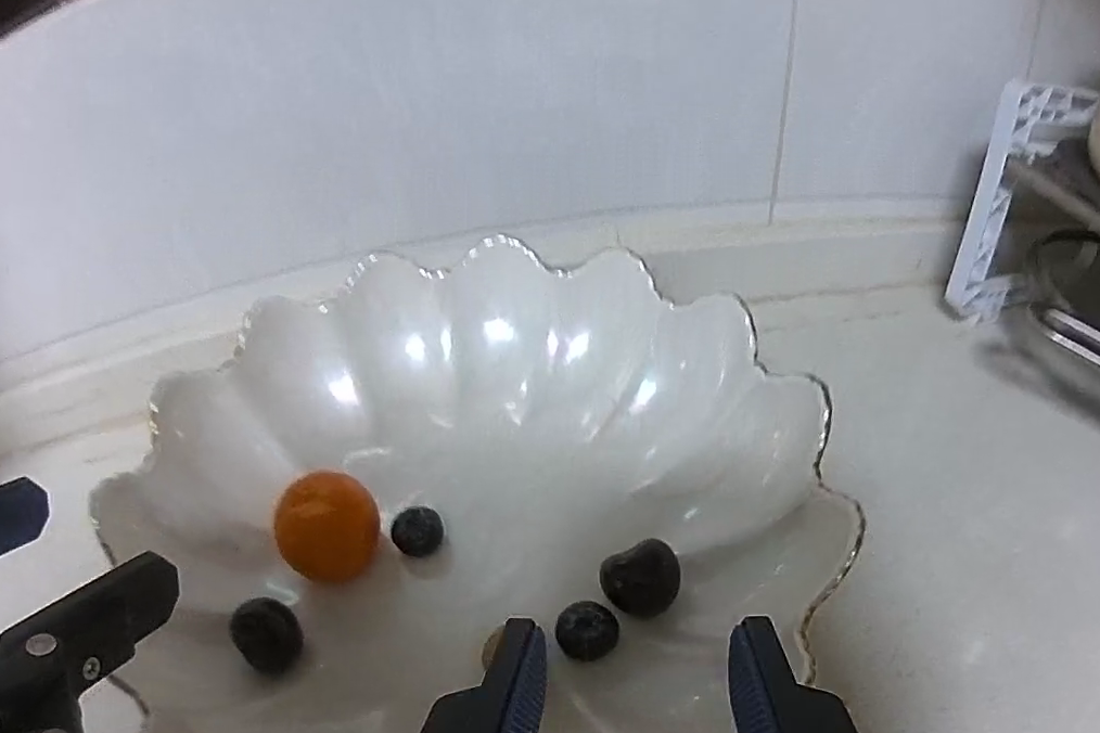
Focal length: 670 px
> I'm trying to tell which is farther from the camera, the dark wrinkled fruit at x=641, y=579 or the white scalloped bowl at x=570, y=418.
The white scalloped bowl lies farther out.
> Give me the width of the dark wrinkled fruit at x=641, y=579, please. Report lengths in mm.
That'd be about 29 millimetres.
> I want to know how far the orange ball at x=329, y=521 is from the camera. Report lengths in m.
Depth: 0.236 metres.
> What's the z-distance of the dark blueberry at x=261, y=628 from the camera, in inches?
It's roughly 8.3 inches from the lens.
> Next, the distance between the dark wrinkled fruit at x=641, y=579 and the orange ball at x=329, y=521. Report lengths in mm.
121 millimetres
